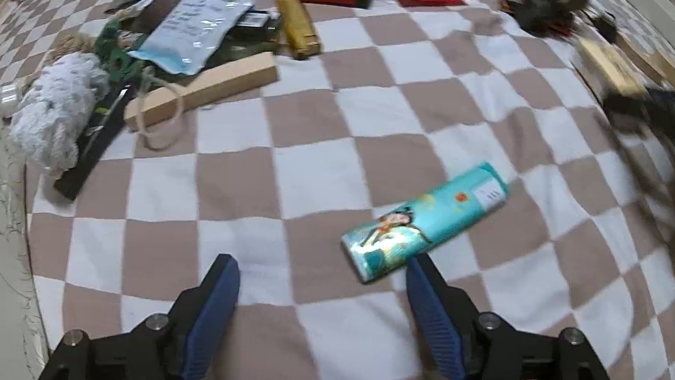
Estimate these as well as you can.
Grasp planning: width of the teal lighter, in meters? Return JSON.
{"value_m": 0.023}

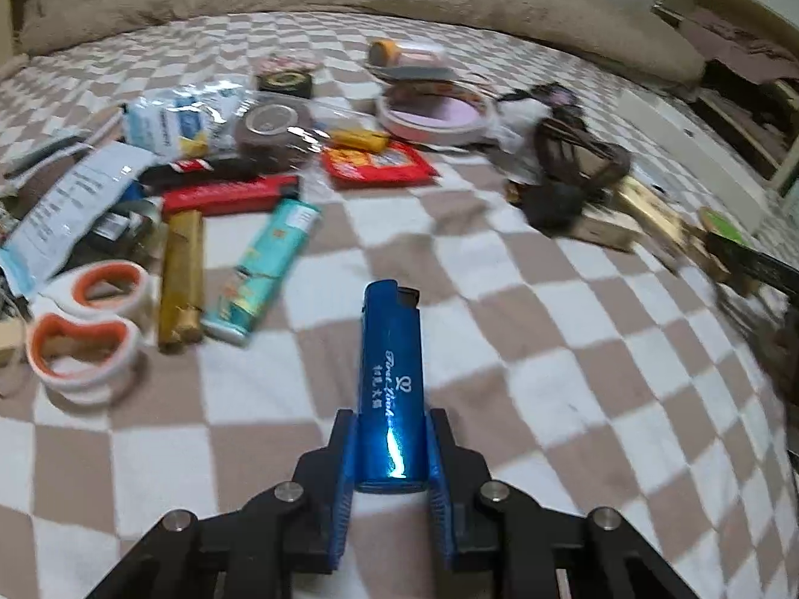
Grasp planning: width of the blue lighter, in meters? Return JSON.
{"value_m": 0.022}

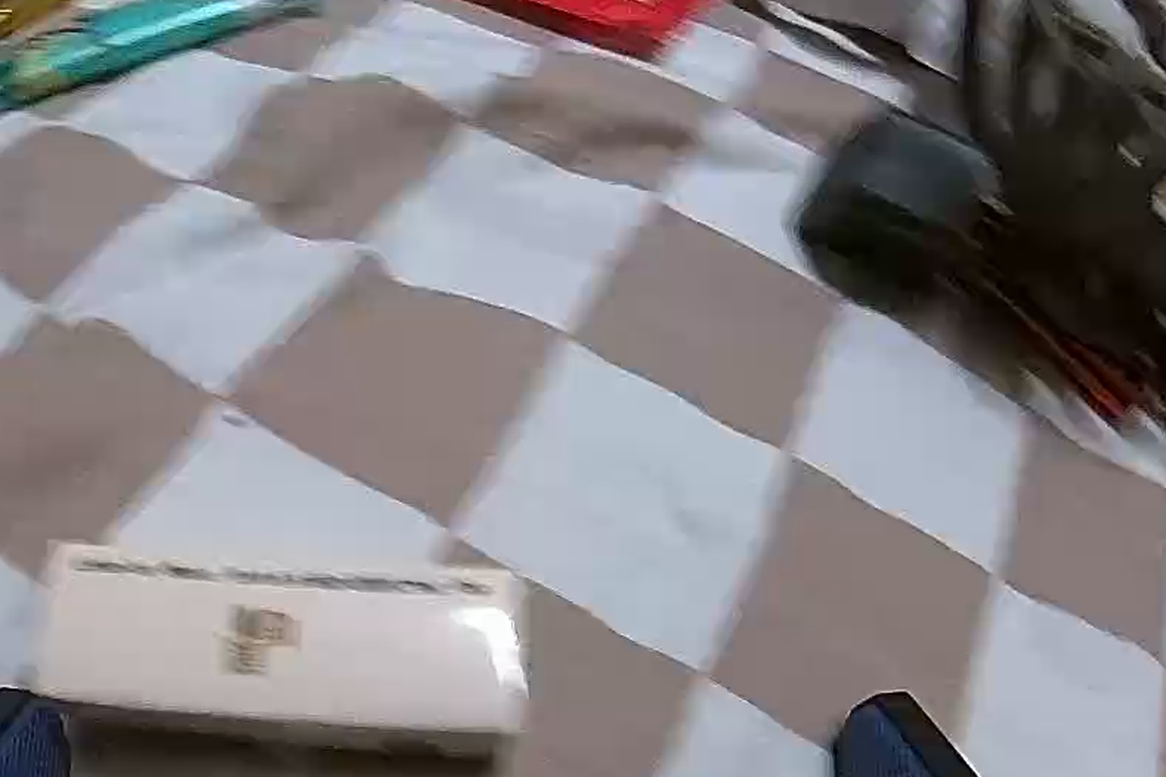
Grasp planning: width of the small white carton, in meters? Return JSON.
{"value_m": 0.019}

